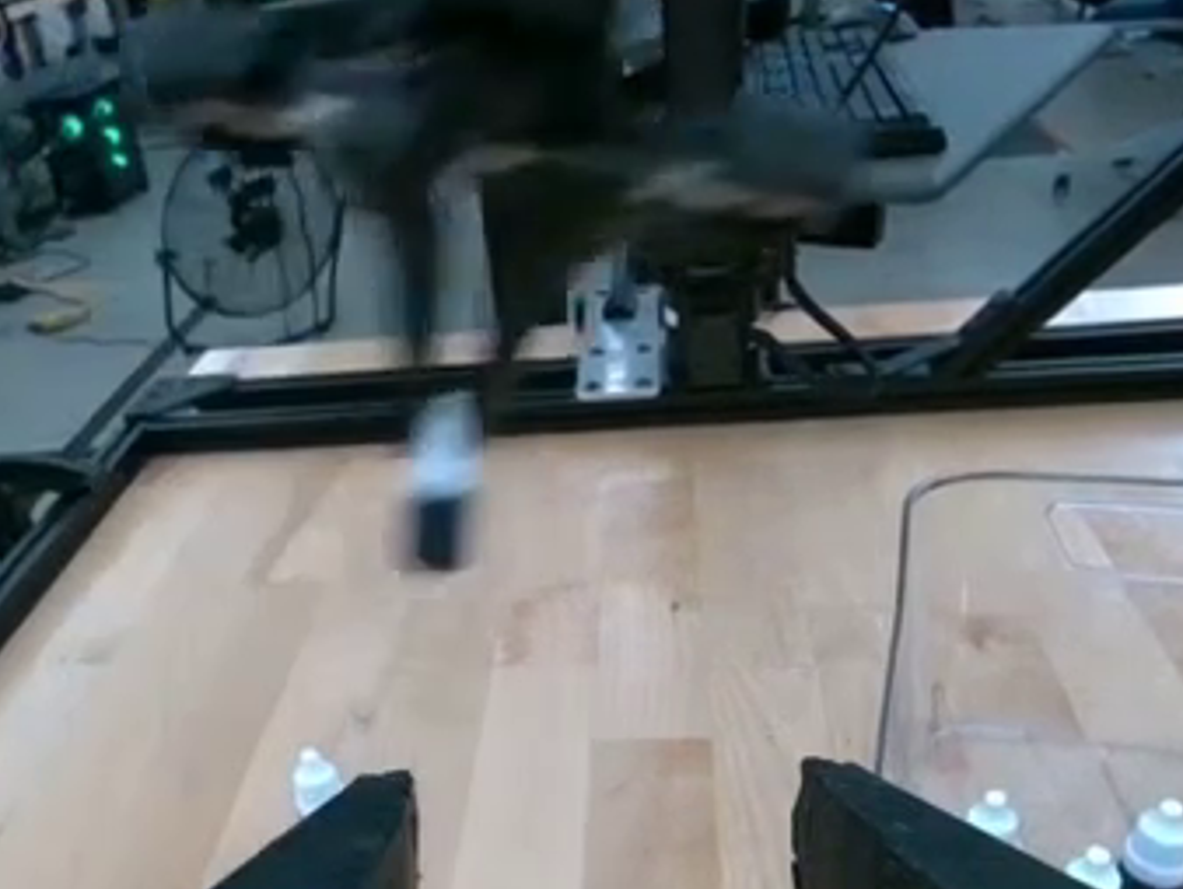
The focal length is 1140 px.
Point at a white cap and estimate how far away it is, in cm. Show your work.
Pixel: (1163, 834)
Endpoints: (1151, 886), (1172, 801)
Size in pixels = sqrt((1172 - 1151)^2 + (886 - 801)^2) = 88 px
Actual size ≈ 2.6 cm
Distance from the camera = focal length * actual size / size in pixels = 1140 * 2.6 / 88 = 33.7 cm
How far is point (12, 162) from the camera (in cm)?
405.5
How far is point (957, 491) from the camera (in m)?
0.60
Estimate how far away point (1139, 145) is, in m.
3.37
